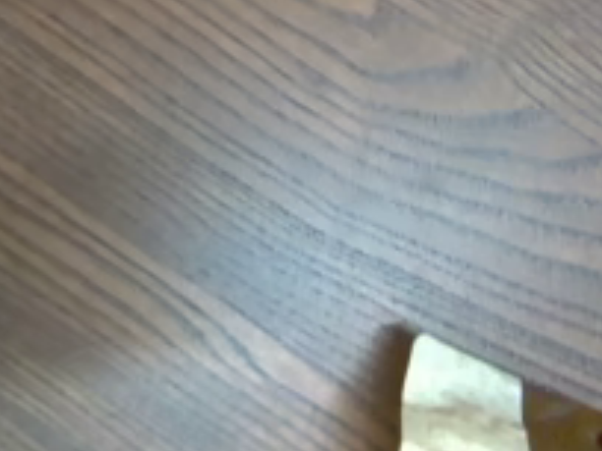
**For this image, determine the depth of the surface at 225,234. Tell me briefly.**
Roughly 34.6 cm.

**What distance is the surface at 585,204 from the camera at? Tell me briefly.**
Maybe 37.6 cm.

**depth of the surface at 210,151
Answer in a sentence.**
The surface at 210,151 sits about 34.4 cm away.

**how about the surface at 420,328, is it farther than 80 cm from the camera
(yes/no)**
no

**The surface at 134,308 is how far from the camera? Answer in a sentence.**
The surface at 134,308 sits about 34.1 cm away.

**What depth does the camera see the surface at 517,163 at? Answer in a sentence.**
Its depth is about 36.9 cm.

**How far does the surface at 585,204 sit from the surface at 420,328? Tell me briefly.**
Around 7.5 cm.

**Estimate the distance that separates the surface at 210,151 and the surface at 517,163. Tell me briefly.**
Somewhere around 11.1 cm.

